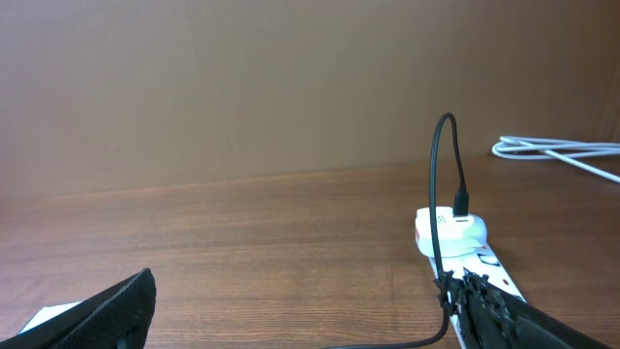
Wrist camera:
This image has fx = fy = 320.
### please estimate depth for point (x=189, y=202)
Tell me briefly.
The depth of point (x=189, y=202) is 23.3 in.

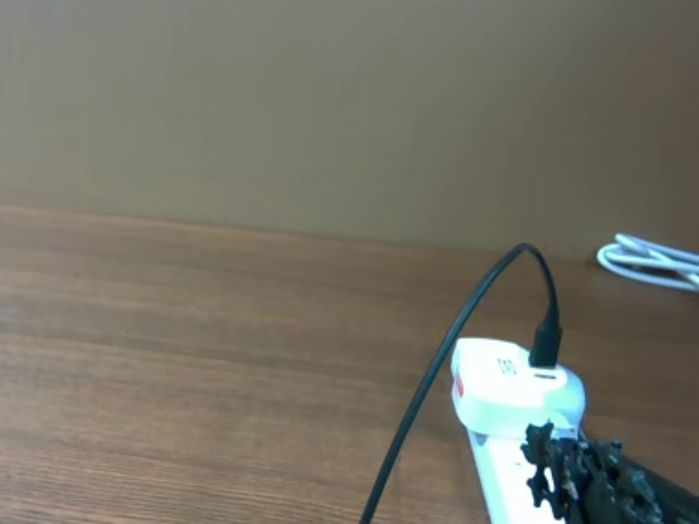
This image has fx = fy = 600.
### please estimate depth for point (x=411, y=333)
Tell me briefly.
The depth of point (x=411, y=333) is 19.1 in.

